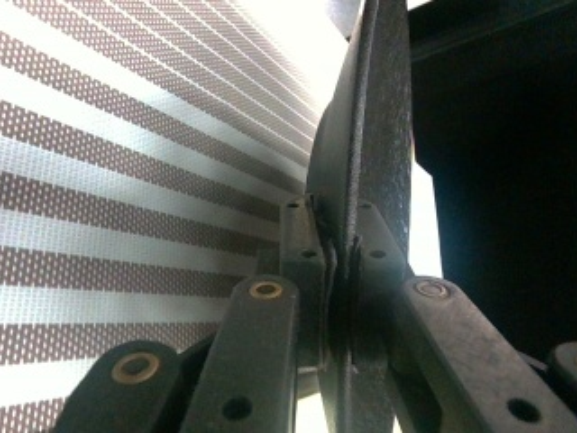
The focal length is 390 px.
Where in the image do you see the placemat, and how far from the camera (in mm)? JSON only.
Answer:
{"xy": [87, 181], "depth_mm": 140}

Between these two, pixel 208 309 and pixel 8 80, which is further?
pixel 208 309

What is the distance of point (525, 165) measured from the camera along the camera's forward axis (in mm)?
1120

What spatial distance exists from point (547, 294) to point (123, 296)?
117.5 cm

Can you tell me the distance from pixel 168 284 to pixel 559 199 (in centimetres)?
119.4

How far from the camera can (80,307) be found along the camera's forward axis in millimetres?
131

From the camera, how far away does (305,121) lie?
28.2 cm

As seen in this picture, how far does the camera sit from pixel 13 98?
124 millimetres

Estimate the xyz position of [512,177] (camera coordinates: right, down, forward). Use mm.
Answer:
(651, -113, 1131)

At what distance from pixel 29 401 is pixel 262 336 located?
0.098m

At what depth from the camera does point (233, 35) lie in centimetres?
22.5

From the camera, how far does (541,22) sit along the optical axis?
1.108m

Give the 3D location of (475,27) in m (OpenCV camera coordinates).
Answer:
(0.578, -0.584, 1.205)

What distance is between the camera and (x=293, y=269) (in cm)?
8.2

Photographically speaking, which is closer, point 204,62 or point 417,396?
point 417,396

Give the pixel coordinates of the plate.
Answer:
[375, 136]

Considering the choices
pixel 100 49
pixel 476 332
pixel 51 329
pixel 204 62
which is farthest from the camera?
pixel 204 62

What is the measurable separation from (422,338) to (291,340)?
2.1 centimetres

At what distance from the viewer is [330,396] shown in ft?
0.290
